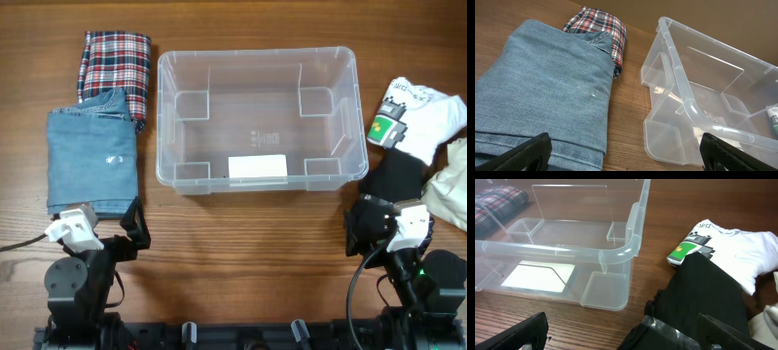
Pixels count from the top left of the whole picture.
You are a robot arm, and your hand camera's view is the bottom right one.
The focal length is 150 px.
Q1. Figure out whether the black garment @ (707,293) lies left or right of the hand.
A1. The black garment @ (707,293)? right.

Q2. Tell me how much farther the gripper must advance to line up with the black garment @ (707,293).
A2. 82 millimeters along the approach axis.

